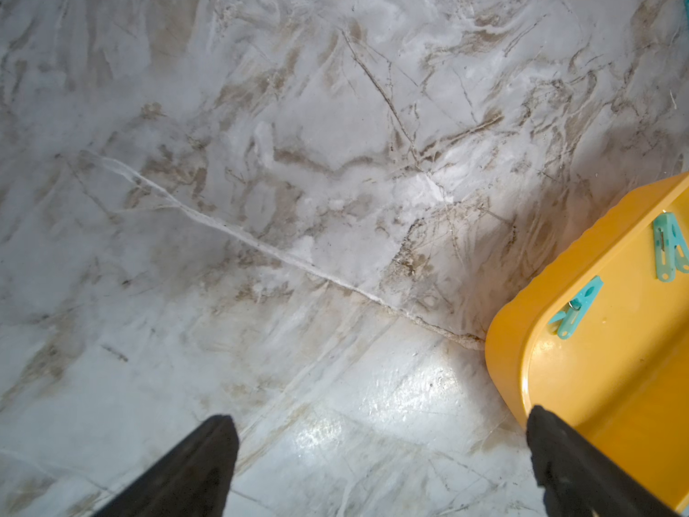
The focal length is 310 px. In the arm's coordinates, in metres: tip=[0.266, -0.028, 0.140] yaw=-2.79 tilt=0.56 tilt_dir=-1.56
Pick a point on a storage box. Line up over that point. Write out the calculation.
Storage box: at (659, 373)
Where the gripper would land: (346, 338)
Offset right in the picture ~ 0.281 m
Offset up in the picture ~ -0.041 m
Picture right, in the arm's axes = (cos(yaw), sin(yaw)) = (cos(-2.79), sin(-2.79)) = (-0.939, -0.344)
Picture up, in the arm's axes = (-sin(yaw), cos(yaw)) = (0.344, -0.939)
Move = offset right * picture right + offset up * picture up = 0.281 * (-0.939, -0.344) + (-0.041) * (0.344, -0.939) = (-0.278, -0.058) m
Goal = tip + move = (0.266, -0.028) + (-0.278, -0.058) = (-0.012, -0.086) m
Distance to move = sqrt((-0.278)**2 + (-0.058)**2) = 0.284 m
Already lined up (within 0.02 m)? 0.284 >= 0.02, so no
